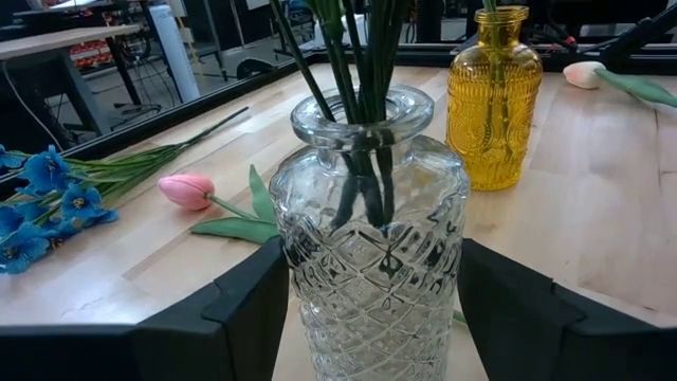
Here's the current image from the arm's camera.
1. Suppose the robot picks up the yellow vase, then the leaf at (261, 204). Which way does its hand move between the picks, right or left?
Left.
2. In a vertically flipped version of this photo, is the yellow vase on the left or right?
Right.
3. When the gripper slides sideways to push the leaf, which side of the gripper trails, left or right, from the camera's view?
Right.
